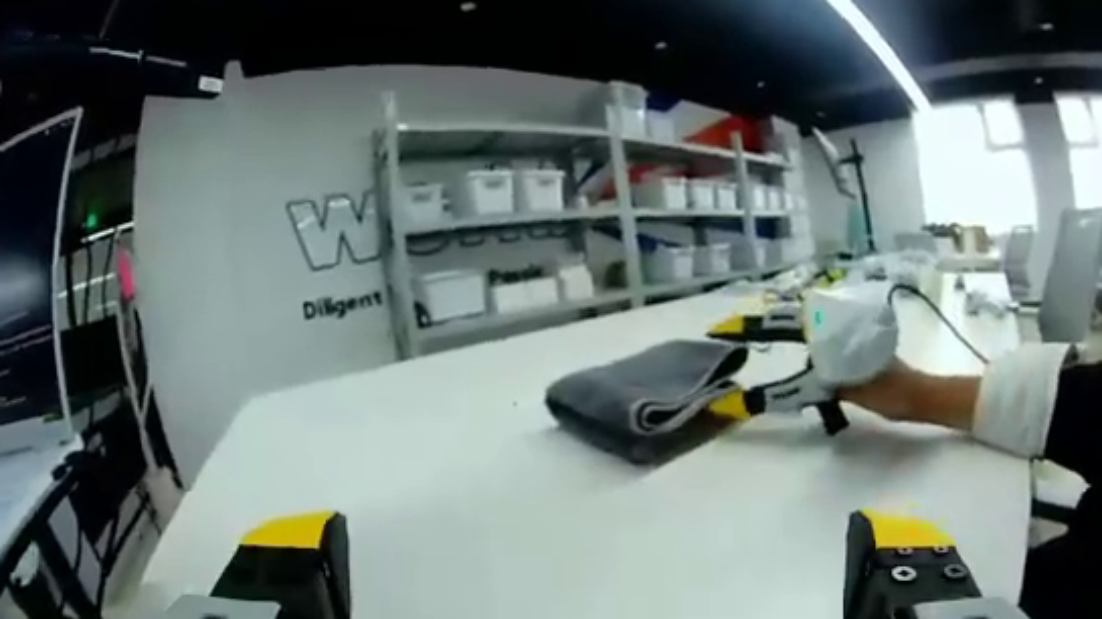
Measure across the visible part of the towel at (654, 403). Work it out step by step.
Physical size ≈ 17.7 cm
Edges: (572, 431), (731, 378)
Size in the image = √((731 − 572)² + (431 − 378)²) = 168 px
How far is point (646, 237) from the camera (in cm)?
382.0
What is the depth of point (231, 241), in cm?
189.2
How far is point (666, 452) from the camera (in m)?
0.389
